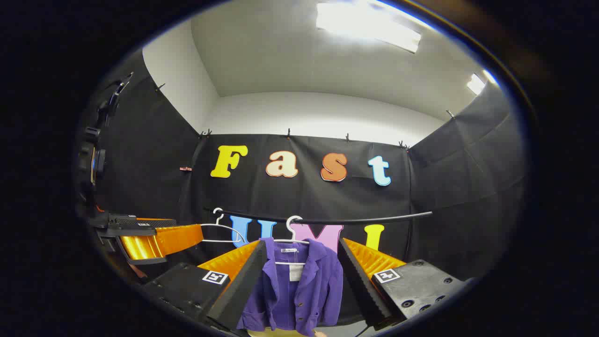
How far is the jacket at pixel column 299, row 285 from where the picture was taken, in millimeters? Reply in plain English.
It's roughly 333 millimeters from the lens.
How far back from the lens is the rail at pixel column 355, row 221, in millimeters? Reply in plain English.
Around 370 millimeters.
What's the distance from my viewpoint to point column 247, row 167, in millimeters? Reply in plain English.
1045 millimeters.
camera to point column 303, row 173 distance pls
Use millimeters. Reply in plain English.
It's roughly 1060 millimeters from the lens.
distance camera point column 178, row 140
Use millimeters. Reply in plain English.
Looks like 889 millimeters.
